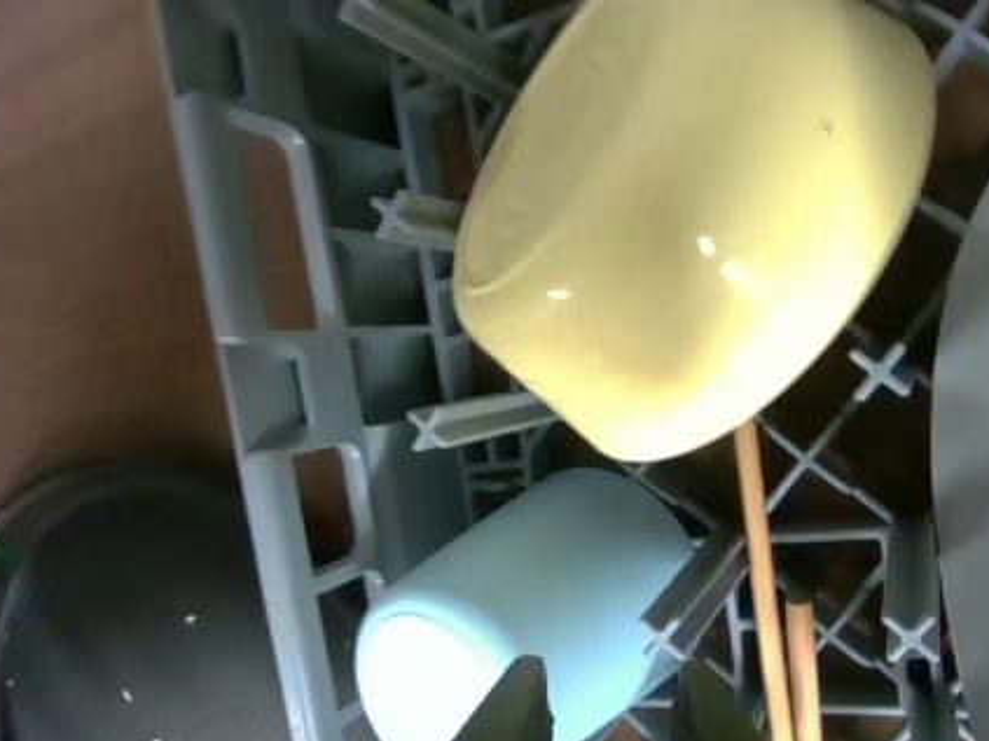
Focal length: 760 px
Suppose you drive the end effector forward by 0.052 m. Would you still come up short of the small yellow bowl @ <700, 185>? (Y/N)
Y
How far to the left or right of where the gripper is pointing is the small yellow bowl @ <700, 185>? Tell me briefly.
0.018 m right or so.
Figure out if the end effector must move up or down in its own image frame to point at the small yellow bowl @ <700, 185>. Tell me briefly.
Head up to aim at the small yellow bowl @ <700, 185>.
